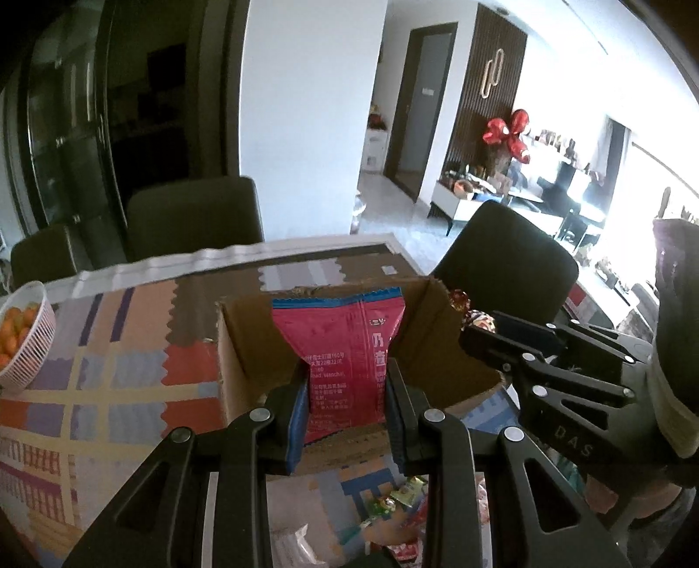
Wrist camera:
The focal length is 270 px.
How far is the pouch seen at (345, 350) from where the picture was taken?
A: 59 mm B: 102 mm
B
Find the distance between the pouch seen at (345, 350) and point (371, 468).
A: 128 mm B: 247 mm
B
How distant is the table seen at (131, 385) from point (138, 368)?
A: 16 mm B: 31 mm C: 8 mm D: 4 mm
B
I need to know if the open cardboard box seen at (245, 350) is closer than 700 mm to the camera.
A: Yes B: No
A
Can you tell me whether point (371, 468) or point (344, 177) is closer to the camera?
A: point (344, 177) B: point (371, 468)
B
